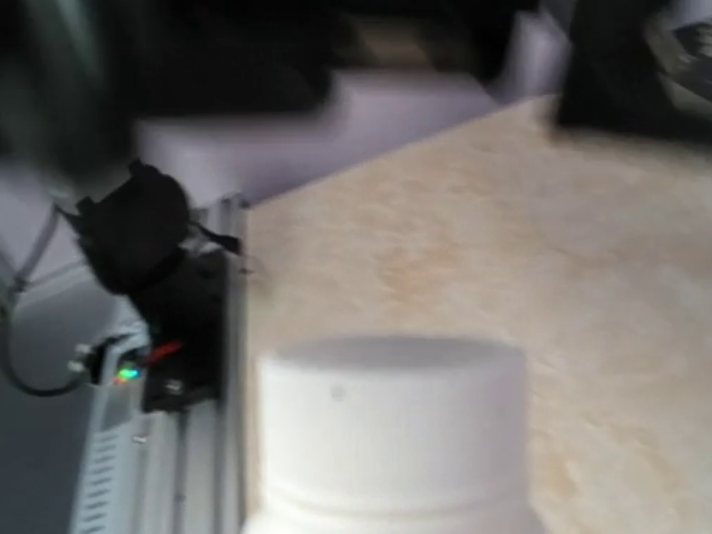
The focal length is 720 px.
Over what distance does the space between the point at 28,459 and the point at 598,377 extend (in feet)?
1.44

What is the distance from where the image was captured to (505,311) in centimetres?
48.6

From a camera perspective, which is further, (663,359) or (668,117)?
(663,359)

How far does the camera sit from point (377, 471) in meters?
0.06

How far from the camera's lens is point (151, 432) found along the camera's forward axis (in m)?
0.52

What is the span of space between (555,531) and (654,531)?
5.0 centimetres

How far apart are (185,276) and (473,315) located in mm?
237

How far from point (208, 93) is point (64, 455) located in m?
0.49

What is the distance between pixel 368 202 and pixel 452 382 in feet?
2.02

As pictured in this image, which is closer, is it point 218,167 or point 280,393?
point 280,393

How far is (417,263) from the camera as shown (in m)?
0.57

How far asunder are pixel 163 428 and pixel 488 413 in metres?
0.49

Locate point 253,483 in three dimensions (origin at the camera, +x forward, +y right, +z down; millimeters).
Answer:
(444, -66, 137)

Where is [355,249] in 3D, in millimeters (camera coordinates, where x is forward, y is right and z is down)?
(619, -1, -15)

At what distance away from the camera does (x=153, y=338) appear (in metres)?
0.59

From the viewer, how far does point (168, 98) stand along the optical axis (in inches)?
4.57

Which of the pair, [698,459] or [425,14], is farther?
[698,459]

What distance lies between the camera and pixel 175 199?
534 mm

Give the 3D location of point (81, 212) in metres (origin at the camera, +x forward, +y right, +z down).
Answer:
(0.507, -0.200, -0.040)

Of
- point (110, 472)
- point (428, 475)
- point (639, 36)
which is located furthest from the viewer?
point (110, 472)

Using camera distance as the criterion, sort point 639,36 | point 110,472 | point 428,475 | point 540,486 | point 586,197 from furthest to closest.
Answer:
point 586,197 > point 110,472 > point 540,486 > point 639,36 > point 428,475

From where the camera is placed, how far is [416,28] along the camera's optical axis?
0.14 m

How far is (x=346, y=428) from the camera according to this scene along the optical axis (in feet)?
0.20
